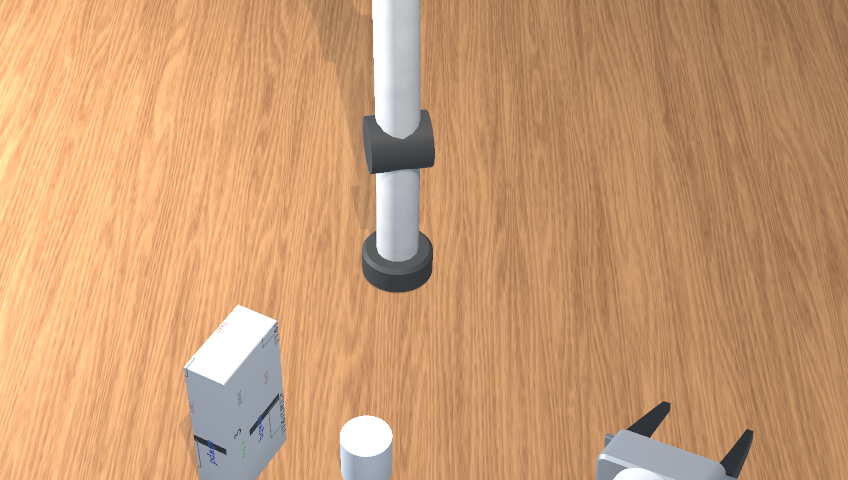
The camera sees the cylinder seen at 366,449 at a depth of 1.3 meters.
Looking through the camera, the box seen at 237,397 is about 1.3 meters away.
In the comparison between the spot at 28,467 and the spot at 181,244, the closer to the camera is the spot at 28,467.
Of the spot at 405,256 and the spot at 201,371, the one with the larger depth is the spot at 405,256.
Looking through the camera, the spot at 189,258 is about 1.6 meters away.
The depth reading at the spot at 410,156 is 1.4 meters.
